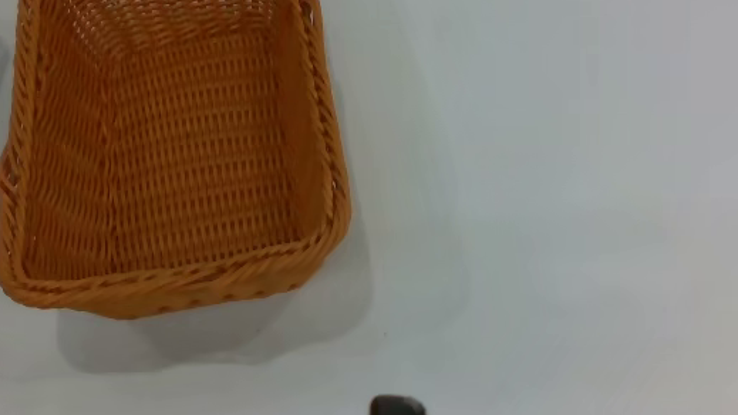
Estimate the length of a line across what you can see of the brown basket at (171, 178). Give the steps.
Real size ≈ 19.9 cm
Edges: (13, 110), (333, 110)
Size in the image = 333 - 13 = 320 px
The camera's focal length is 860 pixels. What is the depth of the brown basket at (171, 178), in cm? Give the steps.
Depth = focal length × real size / size in the image = 860 × 19.9 / 320 = 53.5 cm
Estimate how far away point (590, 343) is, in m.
0.49
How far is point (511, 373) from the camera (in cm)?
49.0
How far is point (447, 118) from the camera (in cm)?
58.8
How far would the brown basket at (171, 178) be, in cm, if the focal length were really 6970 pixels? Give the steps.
Depth = focal length × real size / size in the image = 6970 × 19.9 / 320 = 433.4 cm
